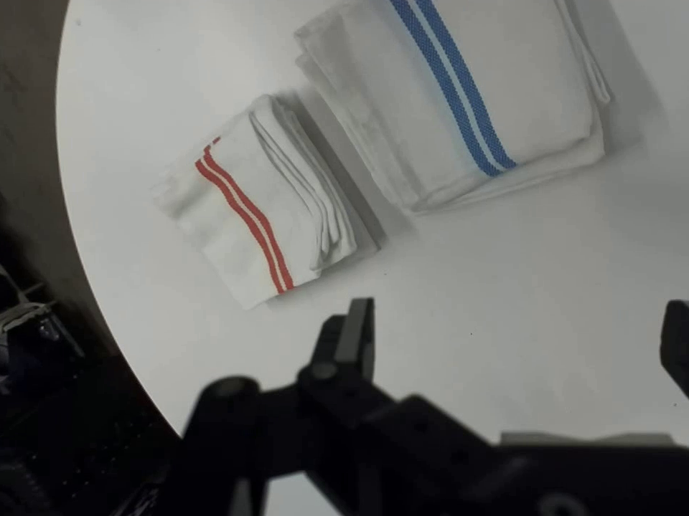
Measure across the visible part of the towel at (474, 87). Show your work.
Real size ≈ 17.7 cm
Edges: (337, 117), (594, 61)
Apparent size = √((594 − 337)² + (117 − 61)²) = 263 px
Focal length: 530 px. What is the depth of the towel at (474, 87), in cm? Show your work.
Depth = focal length × real size / apparent size = 530 × 17.7 / 263 = 35.7 cm
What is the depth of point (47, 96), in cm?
161.8
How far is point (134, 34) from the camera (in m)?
0.468
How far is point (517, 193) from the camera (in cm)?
40.1
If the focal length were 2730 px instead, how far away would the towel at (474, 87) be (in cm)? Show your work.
Depth = focal length × real size / apparent size = 2730 × 17.7 / 263 = 183.7 cm
